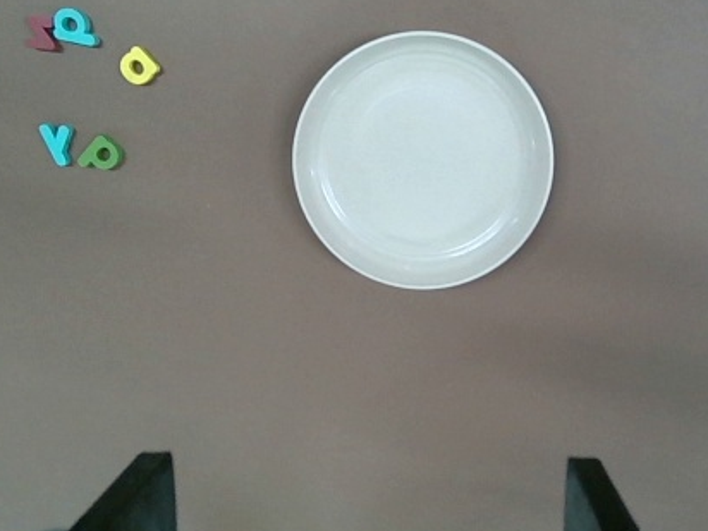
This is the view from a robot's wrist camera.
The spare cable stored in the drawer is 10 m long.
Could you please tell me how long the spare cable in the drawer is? 10 m long
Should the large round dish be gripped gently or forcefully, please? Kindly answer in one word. Gently
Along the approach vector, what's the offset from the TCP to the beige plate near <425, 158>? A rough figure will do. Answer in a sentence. For the fingertips to be even with the beige plate near <425, 158>, the arm must advance 372 mm.
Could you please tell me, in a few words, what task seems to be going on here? Possibly picking up or sorting small letters
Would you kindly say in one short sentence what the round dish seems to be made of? It seems to be made of glazed ceramic.
